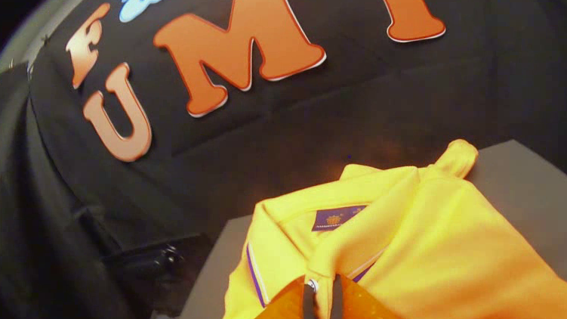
<question>Report the depth value at the surface at (183,206). In centimeters, please.</question>
<answer>82.9</answer>
<question>What's the additional depth of the surface at (390,77) compared with the surface at (308,283) in centimeters?</question>
<answer>39.7</answer>
<question>What's the camera depth reading for the surface at (466,73) in centimeters?</question>
<answer>46.2</answer>
<question>I want to know how far the surface at (207,143) is from the camera. In centimeters, please.</question>
<answer>68.9</answer>
<question>farther from camera: the surface at (115,196) than the surface at (239,159)? (yes/no)</question>
<answer>Yes</answer>
